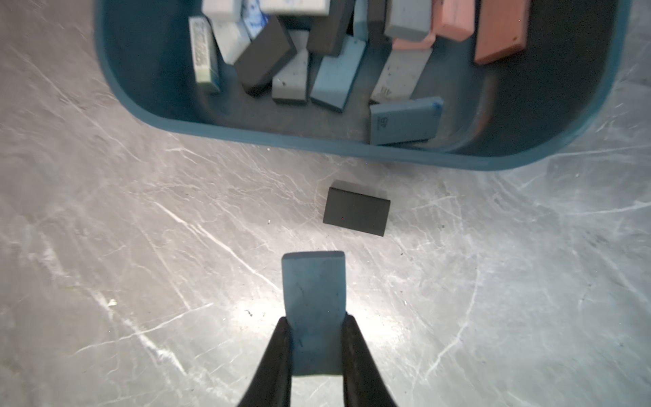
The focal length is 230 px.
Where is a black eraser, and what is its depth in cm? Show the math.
Pixel: (356, 211)
Endpoints: (325, 204), (387, 218)
Span in the image = sqrt((387 - 325)**2 + (218 - 204)**2) = 64 px
Actual span ~ 4.4 cm
Depth = focal length * actual span / span in the image = 230 * 4.4 / 64 = 15.8 cm
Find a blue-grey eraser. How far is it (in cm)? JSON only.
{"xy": [313, 281], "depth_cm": 8.6}
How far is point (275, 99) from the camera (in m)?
0.167
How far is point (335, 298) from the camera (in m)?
0.086
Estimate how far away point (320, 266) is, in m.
0.085
